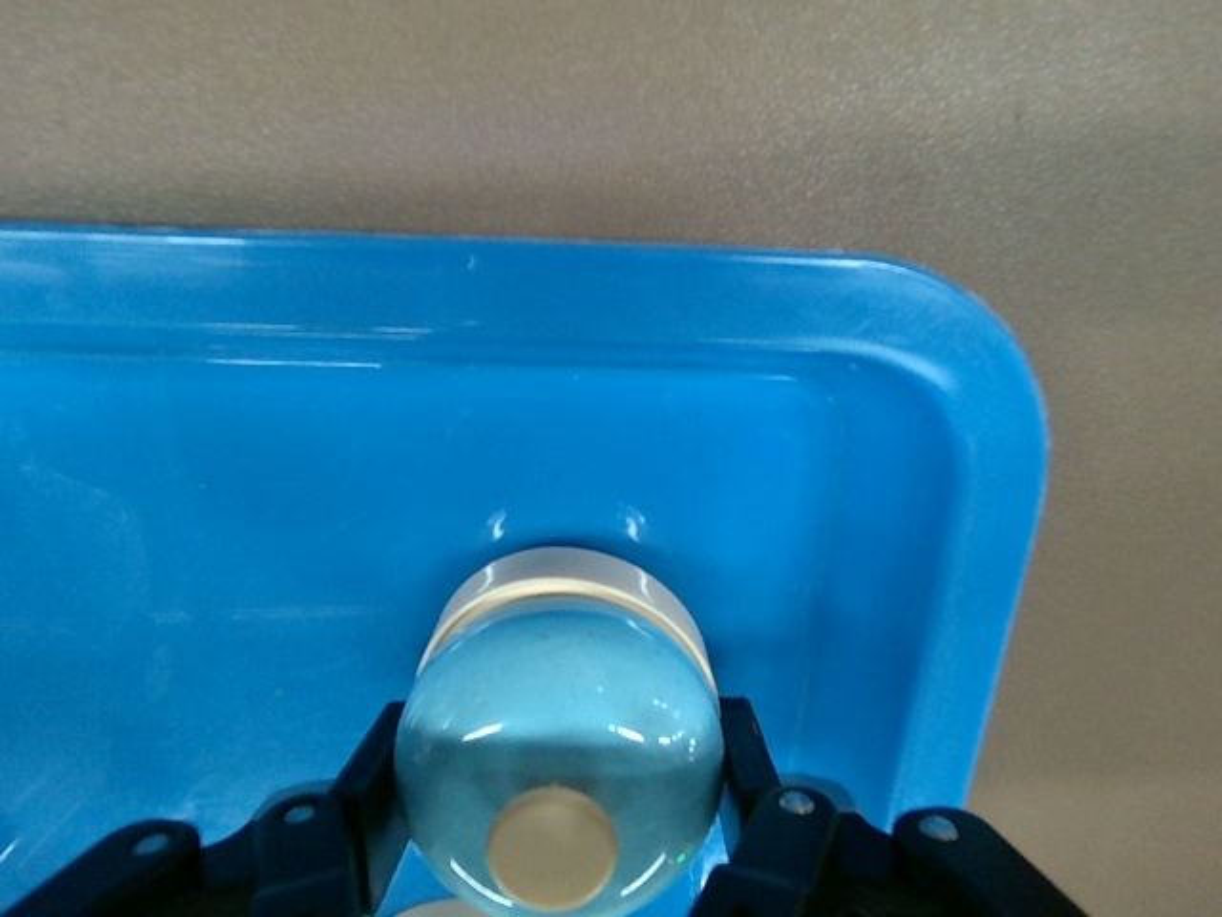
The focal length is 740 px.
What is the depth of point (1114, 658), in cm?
16.5
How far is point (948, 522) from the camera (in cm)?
11.9
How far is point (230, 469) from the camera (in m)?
0.143
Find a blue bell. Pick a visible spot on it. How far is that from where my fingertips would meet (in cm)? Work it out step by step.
Where the fingertips would meet: pixel (566, 730), depth ≈ 16.4 cm
Blue bell: pixel (558, 767), depth ≈ 11.6 cm
Forward = object depth − fingertip depth = 11.6 − 16.4 = -4.8 cm
Right of the fingertips ≈ 0.2 cm
Down from the fingertips ≈ -1.2 cm
Total distance = √(forward² + right² + down²) = √((-4.8)² + 0.2² + (-1.2)²) = 5.0 cm
